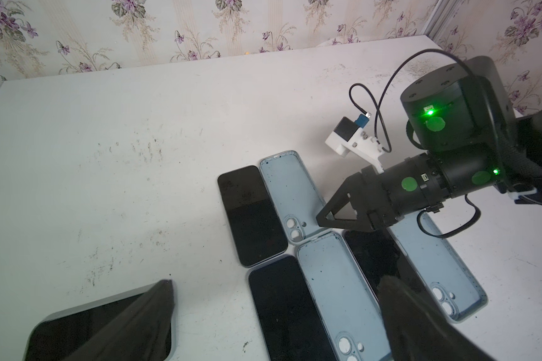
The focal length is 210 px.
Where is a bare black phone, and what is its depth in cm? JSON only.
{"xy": [284, 310], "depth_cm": 26.1}
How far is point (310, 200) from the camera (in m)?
0.347
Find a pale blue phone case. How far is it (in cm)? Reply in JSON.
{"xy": [62, 330], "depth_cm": 23.8}
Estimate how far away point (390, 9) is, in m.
0.635
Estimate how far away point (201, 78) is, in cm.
49.4
